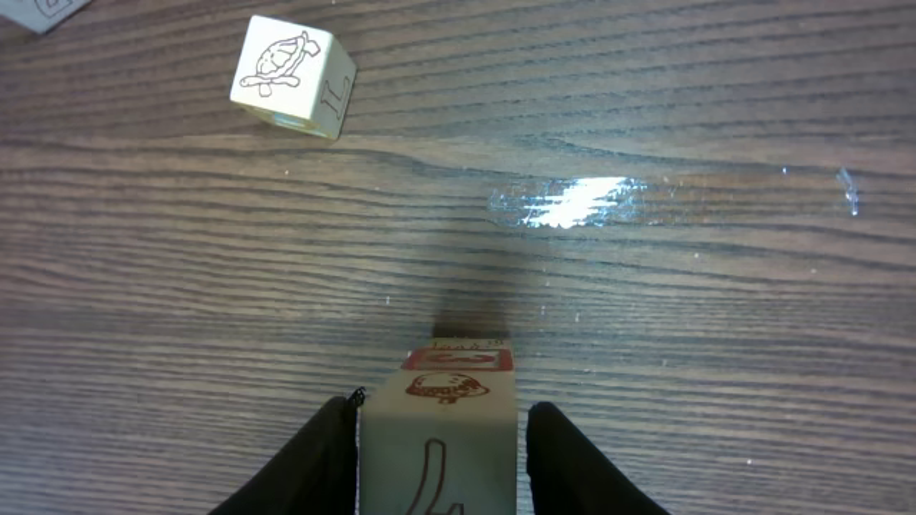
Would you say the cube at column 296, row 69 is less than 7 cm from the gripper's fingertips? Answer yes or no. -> No
